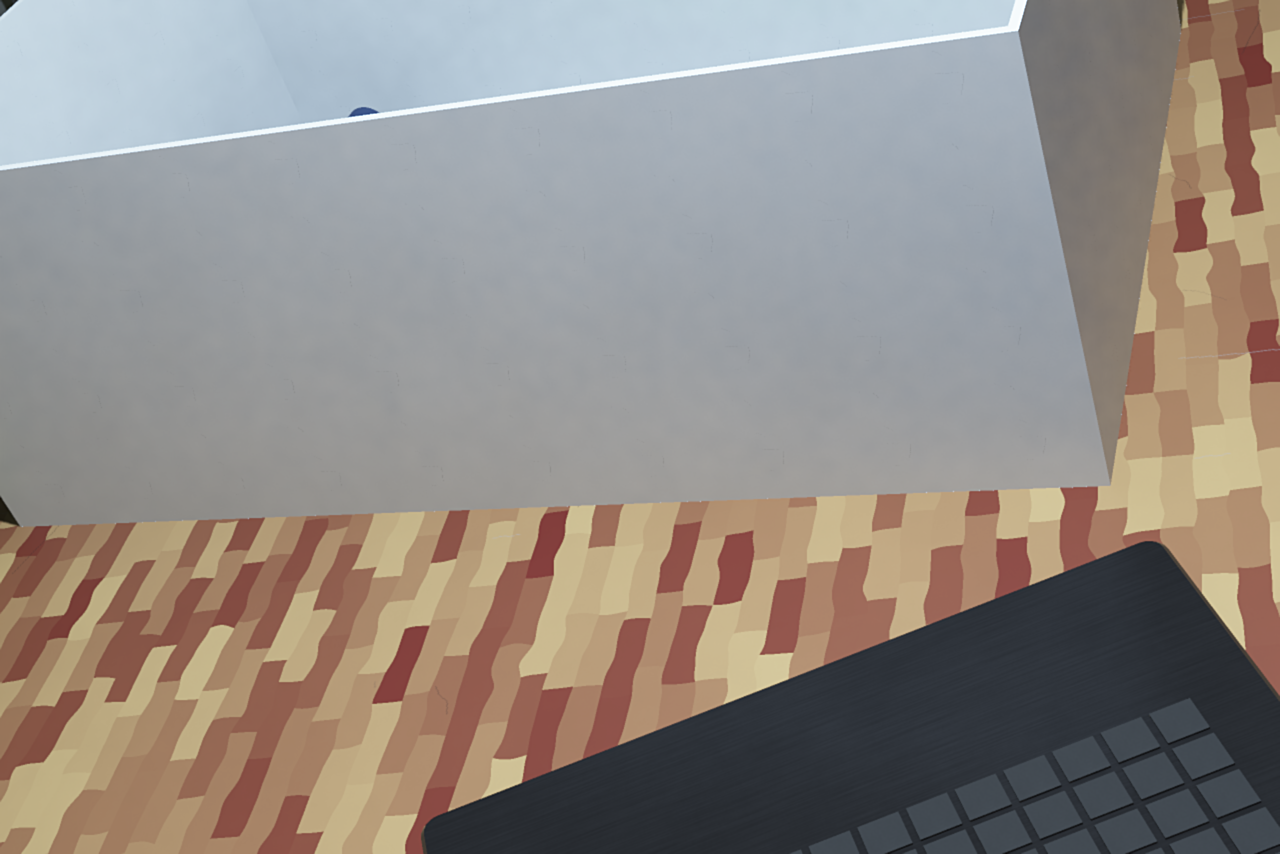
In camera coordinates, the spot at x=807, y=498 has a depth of 859 millimeters.
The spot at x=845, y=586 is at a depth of 805 millimeters.
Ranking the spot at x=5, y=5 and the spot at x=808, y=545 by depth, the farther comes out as the spot at x=5, y=5.
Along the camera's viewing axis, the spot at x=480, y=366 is 866 millimeters out.
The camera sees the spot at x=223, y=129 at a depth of 1232 millimeters.
